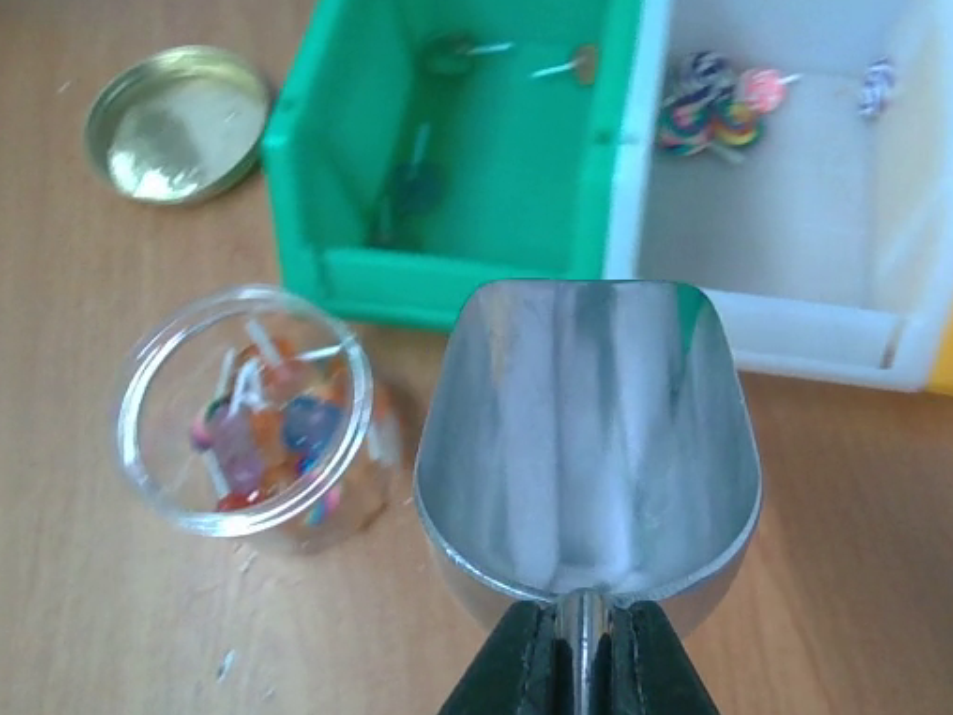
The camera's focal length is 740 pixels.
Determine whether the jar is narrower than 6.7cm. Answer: nope
